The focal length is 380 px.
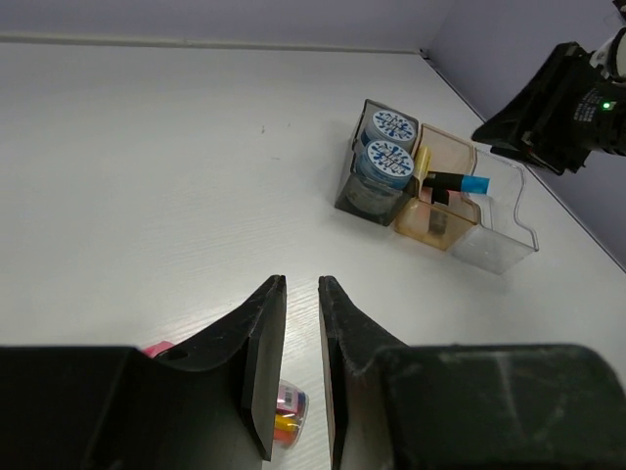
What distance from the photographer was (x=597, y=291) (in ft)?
1.752

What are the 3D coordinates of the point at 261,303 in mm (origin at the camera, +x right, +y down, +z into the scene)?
(-16, 18, 110)

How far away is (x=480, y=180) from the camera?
47.1 cm

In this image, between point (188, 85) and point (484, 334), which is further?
point (188, 85)

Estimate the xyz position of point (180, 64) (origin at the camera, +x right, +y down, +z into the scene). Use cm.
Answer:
(-19.3, -25.2, 54.2)

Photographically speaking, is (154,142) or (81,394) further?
(154,142)

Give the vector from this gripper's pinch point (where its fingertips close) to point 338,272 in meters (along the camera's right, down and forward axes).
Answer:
(0.031, 0.018, 0.262)

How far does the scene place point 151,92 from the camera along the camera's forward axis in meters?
0.487

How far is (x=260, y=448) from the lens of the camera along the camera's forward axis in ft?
0.291

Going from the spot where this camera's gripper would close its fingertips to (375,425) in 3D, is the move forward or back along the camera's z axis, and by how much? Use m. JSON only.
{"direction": "back", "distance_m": 0.107}

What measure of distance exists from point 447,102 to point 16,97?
66.9cm

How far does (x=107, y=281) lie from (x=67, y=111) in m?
0.228

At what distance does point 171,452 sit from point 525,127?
15.86 inches

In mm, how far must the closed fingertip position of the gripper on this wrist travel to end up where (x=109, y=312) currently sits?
237

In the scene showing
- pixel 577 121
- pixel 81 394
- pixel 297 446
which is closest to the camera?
pixel 81 394

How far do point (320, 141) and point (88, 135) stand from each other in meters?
0.283

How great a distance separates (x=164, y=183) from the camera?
1.343 feet

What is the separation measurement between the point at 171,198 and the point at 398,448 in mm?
407

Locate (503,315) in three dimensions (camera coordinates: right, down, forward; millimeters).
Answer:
(222, 89, 450)

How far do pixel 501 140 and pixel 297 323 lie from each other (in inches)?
10.73

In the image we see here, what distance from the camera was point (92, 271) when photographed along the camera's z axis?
0.329m

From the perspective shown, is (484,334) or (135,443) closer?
(135,443)

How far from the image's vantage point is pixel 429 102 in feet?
2.318

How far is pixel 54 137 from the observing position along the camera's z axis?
399 millimetres

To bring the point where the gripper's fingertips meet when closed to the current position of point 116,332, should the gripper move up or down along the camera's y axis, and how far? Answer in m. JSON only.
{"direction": "down", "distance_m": 0.058}

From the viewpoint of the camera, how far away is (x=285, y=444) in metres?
0.267

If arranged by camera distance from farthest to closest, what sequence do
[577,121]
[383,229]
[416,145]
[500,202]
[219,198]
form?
[500,202], [416,145], [383,229], [219,198], [577,121]
